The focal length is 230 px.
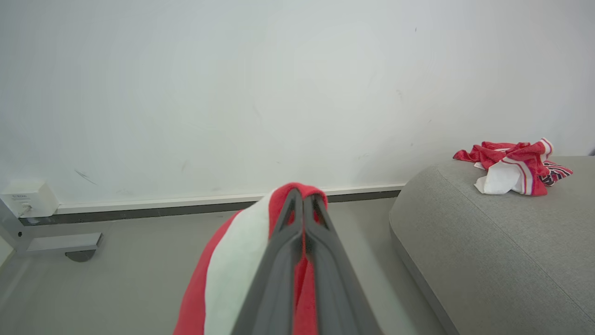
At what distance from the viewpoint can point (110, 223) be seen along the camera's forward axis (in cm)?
69.7

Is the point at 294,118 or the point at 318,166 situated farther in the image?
the point at 318,166

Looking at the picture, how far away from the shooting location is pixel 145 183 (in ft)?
2.180

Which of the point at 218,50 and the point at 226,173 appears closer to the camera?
the point at 218,50

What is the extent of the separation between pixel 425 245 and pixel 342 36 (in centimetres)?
55.7

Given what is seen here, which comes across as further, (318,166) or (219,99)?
(318,166)

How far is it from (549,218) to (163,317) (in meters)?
0.851

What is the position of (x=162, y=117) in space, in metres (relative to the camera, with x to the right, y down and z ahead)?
(-0.343, -0.152, 0.566)

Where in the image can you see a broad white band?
(234, 269)

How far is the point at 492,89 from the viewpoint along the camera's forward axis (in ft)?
2.426

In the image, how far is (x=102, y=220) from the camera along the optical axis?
69.4 centimetres

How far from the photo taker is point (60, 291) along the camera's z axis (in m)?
0.524

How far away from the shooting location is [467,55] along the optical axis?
0.645m

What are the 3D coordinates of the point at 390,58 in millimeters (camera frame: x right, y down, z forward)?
(250, -322, 605)

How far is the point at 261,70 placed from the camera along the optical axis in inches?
21.78

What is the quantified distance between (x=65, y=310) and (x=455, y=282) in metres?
0.897

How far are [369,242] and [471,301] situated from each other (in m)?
0.345

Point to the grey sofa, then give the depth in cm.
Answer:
(487, 242), 42.7 cm

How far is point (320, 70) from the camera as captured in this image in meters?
0.585
